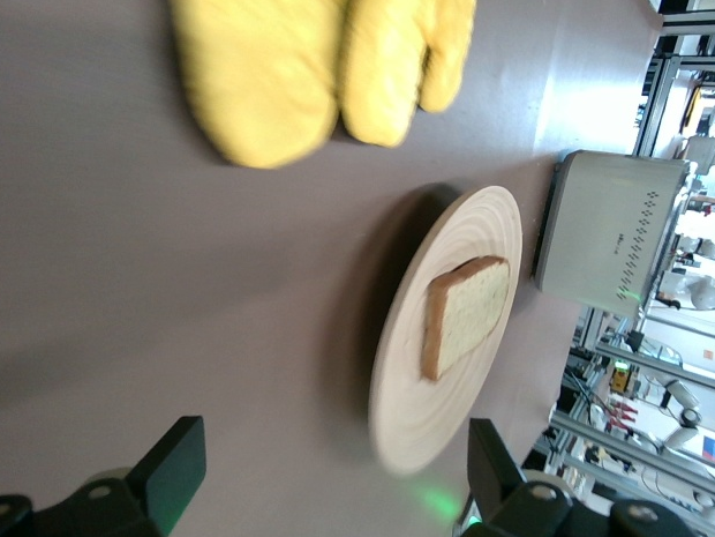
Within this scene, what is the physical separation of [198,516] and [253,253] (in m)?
0.17

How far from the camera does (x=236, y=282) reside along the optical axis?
257mm

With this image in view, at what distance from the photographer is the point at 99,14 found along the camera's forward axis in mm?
171

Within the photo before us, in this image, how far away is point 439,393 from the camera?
0.50m

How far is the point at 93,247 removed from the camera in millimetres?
191

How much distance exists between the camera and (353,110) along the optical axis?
0.879ft

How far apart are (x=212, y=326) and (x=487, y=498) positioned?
0.18 m

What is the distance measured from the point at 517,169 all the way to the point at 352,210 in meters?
0.34

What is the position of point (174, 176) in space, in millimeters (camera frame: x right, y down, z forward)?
(-86, -43, 211)

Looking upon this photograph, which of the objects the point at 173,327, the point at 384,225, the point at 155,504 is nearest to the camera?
the point at 155,504

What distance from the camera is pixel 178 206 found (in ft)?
0.71

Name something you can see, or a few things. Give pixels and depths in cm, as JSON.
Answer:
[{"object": "toaster", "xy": [609, 230], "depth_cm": 67.5}, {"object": "plate", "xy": [405, 392], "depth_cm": 42.6}, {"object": "yellow mitts", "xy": [321, 62], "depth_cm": 24.2}]

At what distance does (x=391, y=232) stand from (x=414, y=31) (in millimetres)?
152

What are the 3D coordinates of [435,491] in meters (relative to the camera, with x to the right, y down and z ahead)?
(0.117, 0.336, 0.664)

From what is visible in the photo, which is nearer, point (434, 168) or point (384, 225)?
point (384, 225)

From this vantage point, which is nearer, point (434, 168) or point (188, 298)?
point (188, 298)

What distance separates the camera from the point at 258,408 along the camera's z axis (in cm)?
30.1

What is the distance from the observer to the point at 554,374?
4.174 feet
